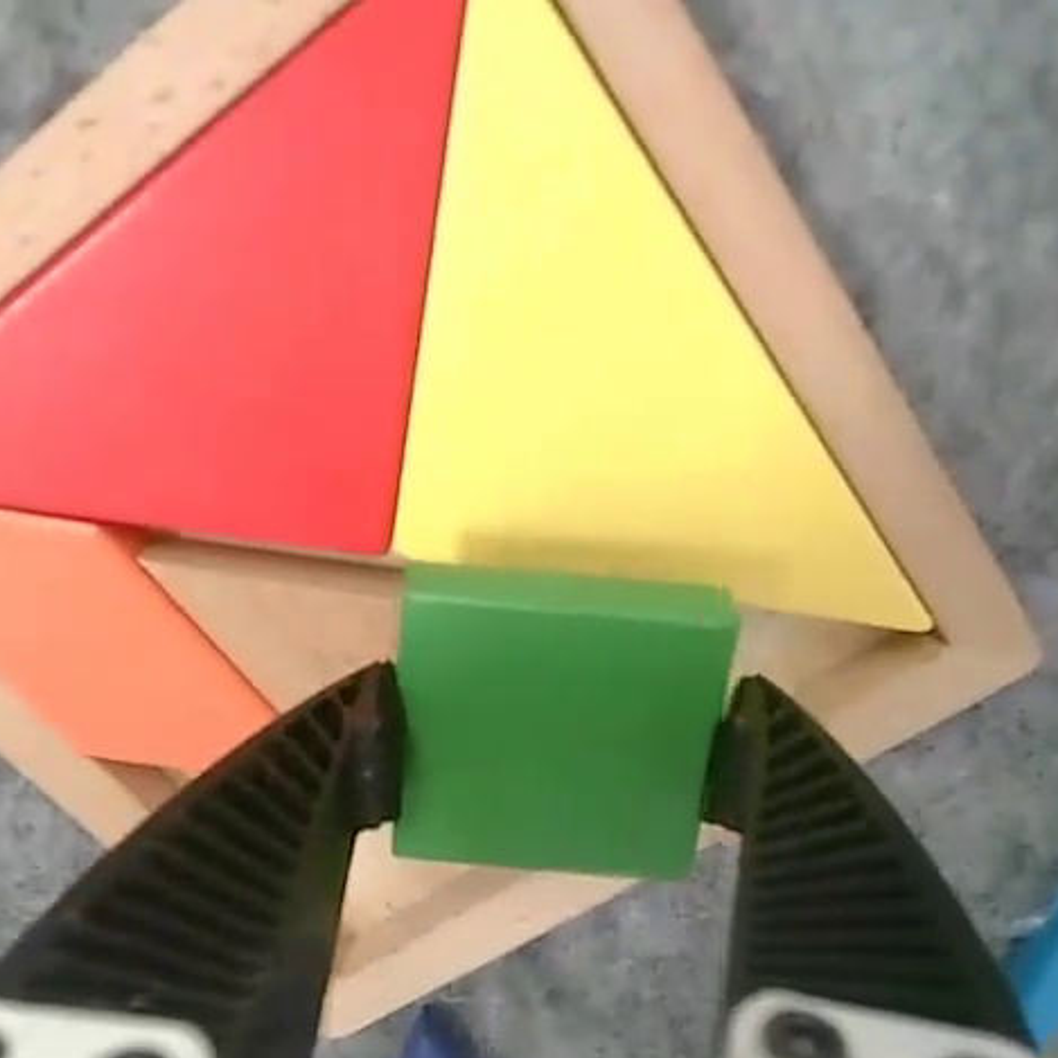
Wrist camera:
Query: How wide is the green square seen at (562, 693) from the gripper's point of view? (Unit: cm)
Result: About 3.5 cm across.
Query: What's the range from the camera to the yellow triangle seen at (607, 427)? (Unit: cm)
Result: The camera is 12.8 cm from the yellow triangle seen at (607, 427).
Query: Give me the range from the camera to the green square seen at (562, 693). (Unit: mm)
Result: About 117 mm from the camera.
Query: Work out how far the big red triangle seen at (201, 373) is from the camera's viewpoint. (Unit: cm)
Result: Estimated at 12.5 cm.
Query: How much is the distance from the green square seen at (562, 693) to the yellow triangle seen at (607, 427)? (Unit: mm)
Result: Roughly 34 mm in a straight line.
